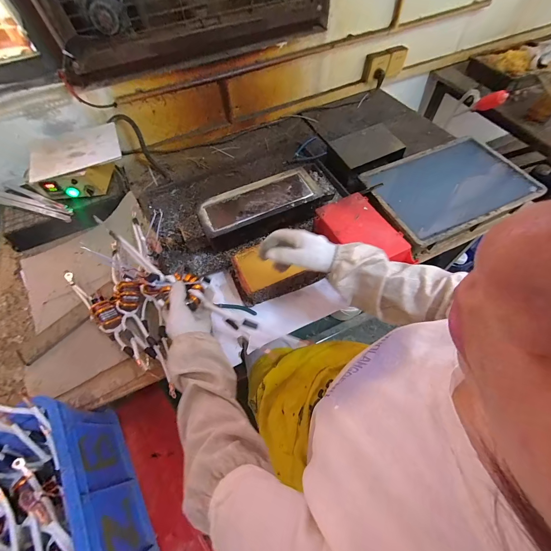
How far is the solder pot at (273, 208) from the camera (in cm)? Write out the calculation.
Endpoints: (207, 238), (332, 193)
Actual size ≈ 39.2 cm
Size in the image = √((332 − 207)² + (238 − 193)²) = 133 px
Focal length ≈ 260 px
Depth = focal length × actual size / size in the image = 260 × 39.2 / 133 = 76.6 cm
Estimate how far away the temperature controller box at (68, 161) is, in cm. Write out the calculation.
Endpoints: (29, 157), (121, 157)
Actual size ≈ 29.1 cm
Size in the image = 121 − 29 = 92 px
Depth = focal length × actual size / size in the image = 260 × 29.1 / 92 = 82.2 cm
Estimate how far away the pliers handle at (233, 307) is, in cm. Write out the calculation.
Endpoints: (215, 304), (257, 313)
Actual size ≈ 10.7 cm
Size in the image = √((257 − 215)² + (313 − 304)²) = 43 px
Depth = focal length × actual size / size in the image = 260 × 10.7 / 43 = 64.7 cm
